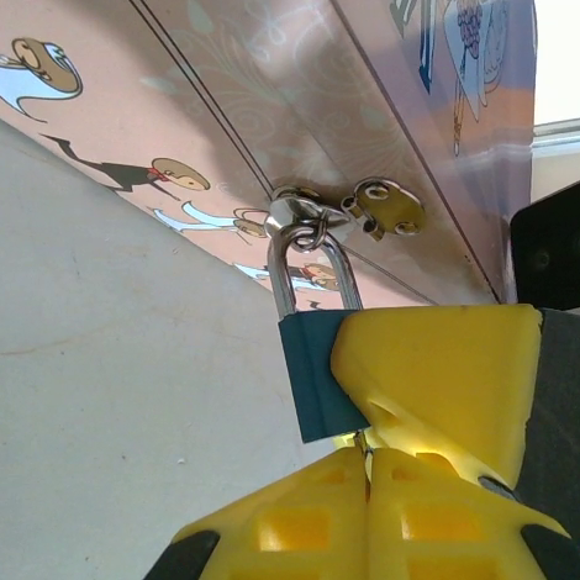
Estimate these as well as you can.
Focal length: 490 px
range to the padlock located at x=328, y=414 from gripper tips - 1.5 cm
